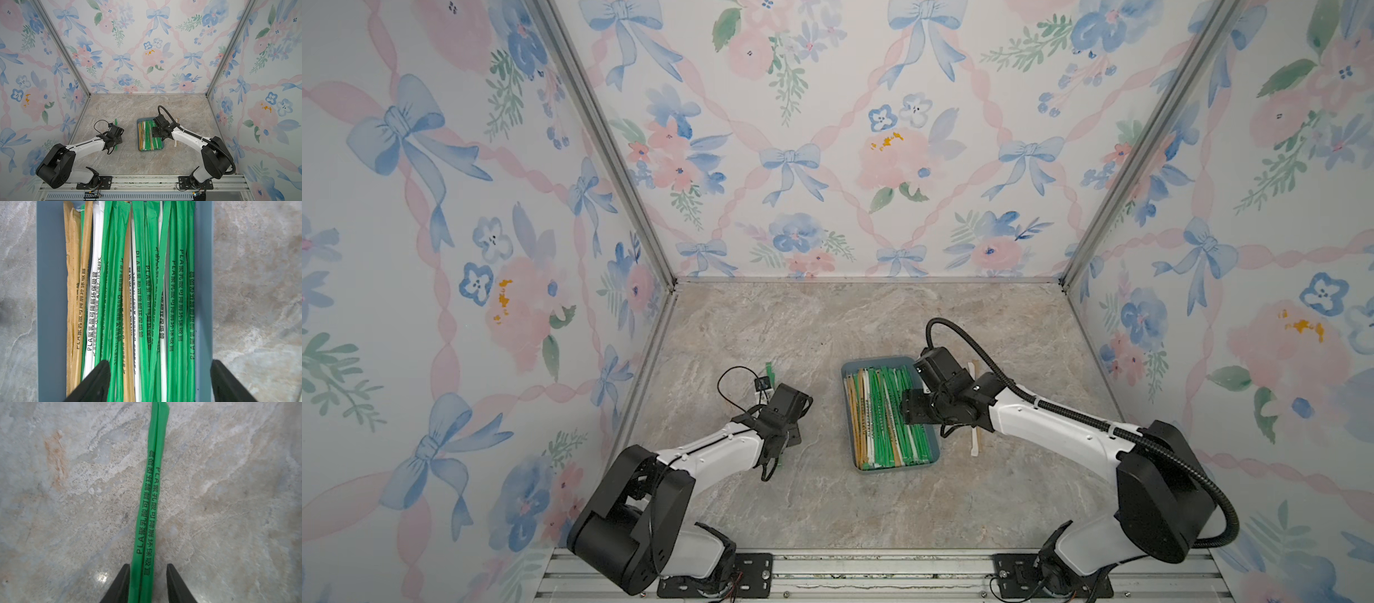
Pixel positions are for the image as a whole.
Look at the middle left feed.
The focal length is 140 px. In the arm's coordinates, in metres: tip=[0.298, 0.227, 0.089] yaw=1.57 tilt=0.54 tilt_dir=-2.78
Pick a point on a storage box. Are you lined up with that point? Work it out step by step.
Storage box: at (51, 269)
Going straight down, the gripper lands at: (178, 339)
Error right in the image ≈ -0.153 m
Error up in the image ≈ 0.071 m
Image right, in the arm's axes = (cos(yaw), sin(yaw)) = (cos(1.57), sin(1.57)) = (0.001, 1.000)
Image up, in the arm's axes = (-sin(yaw), cos(yaw)) = (-1.000, 0.001)
Move = error right × image right + error up × image up = -0.153 × (0.001, 1.000) + 0.071 × (-1.000, 0.001) = (-0.071, -0.153) m
New position = tip + move = (0.298, 0.227) + (-0.071, -0.153) = (0.227, 0.074) m
Length of the move = √((-0.071)² + (-0.153)²) = 0.169 m
Lined up (within 0.02 m)? 0.169 ≥ 0.02, so no
